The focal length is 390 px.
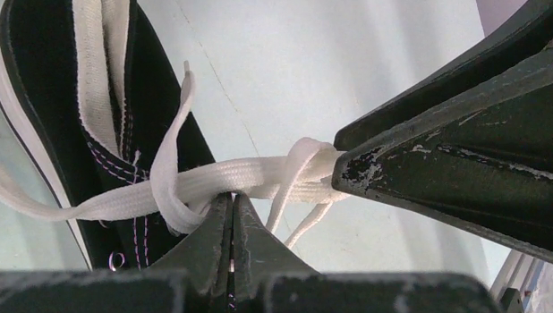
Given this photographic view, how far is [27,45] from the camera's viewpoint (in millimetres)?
118

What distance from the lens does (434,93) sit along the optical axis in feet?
0.469

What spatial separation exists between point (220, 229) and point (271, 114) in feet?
0.467

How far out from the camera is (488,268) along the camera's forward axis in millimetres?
457

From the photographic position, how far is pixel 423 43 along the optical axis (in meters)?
0.395

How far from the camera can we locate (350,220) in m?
0.284

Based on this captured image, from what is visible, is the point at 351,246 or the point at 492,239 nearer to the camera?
the point at 492,239

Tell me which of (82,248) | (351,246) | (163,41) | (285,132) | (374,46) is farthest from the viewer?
(374,46)

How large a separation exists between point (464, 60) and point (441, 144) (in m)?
0.041

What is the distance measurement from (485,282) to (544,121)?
0.400 metres

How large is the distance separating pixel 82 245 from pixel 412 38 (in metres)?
0.349

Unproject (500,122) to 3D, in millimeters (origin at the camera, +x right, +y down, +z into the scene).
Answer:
(63, -10, 115)

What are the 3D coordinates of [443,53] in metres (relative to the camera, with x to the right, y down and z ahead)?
(0.176, -0.110, 0.425)

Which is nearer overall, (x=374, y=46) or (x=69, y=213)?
(x=69, y=213)

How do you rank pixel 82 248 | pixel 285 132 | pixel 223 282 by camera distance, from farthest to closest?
pixel 285 132
pixel 82 248
pixel 223 282

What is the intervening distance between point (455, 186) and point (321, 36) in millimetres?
184

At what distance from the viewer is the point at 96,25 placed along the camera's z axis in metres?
0.108

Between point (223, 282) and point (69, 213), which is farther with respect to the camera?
point (69, 213)

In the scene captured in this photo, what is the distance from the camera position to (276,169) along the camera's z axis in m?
0.139

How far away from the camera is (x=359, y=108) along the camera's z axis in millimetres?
306

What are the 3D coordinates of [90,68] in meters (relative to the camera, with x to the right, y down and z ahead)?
(-0.057, -0.027, 0.112)

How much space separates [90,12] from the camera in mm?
105
